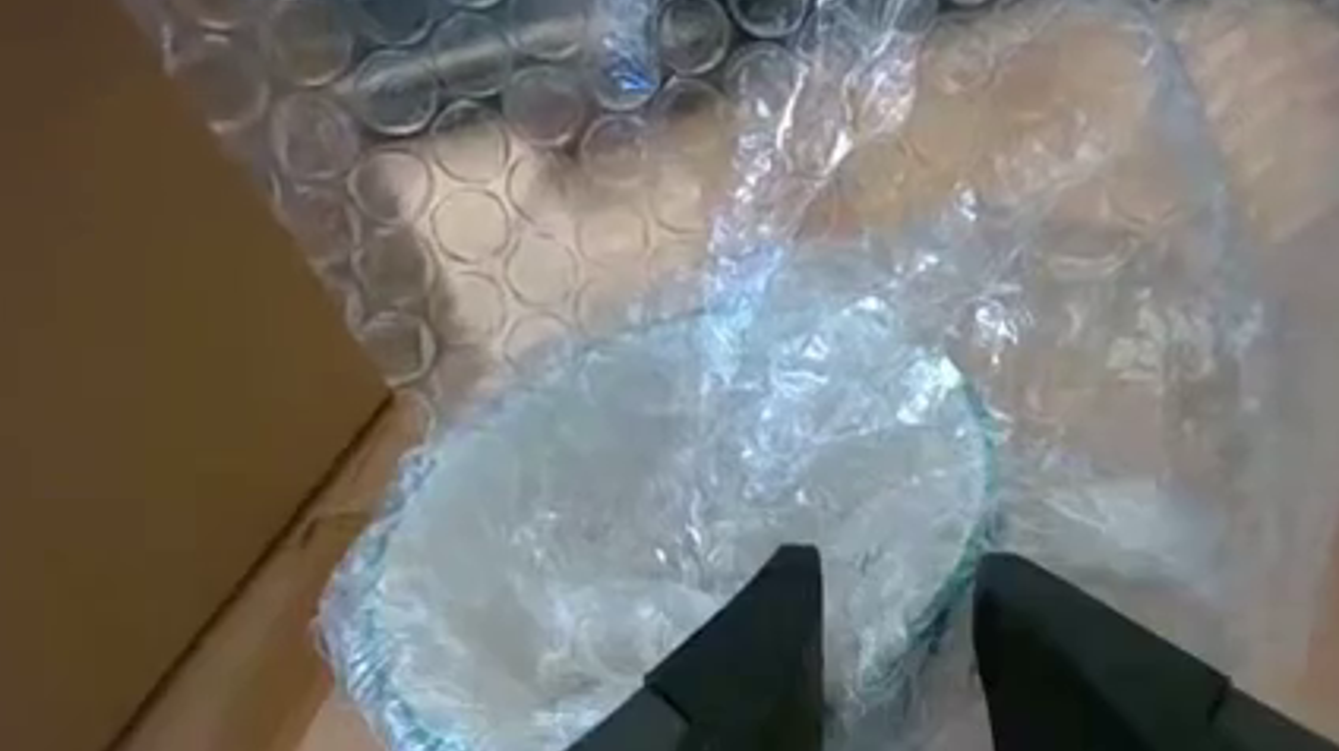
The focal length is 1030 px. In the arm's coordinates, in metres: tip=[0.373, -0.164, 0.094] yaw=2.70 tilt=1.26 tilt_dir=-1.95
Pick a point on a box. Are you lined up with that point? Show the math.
Box: pixel (90, 392)
Going straight down, the gripper lands at: (905, 598)
Gap right in the picture ~ -0.207 m
Gap up in the picture ~ 0.137 m
Picture right, in the arm's axes = (cos(yaw), sin(yaw)) = (cos(2.70), sin(2.70)) = (-0.904, 0.427)
Picture up, in the arm's axes = (-sin(yaw), cos(yaw)) = (-0.427, -0.904)
Move = gap right * picture right + gap up * picture up = -0.207 * (-0.904, 0.427) + 0.137 * (-0.427, -0.904) = (0.129, -0.212) m
Target = tip + move = (0.373, -0.164) + (0.129, -0.212) = (0.502, -0.376) m
Length of the move = sqrt(0.129**2 + (-0.212)**2) = 0.248 m
Lined up (within 0.02 m)? 0.248 >= 0.02, so no
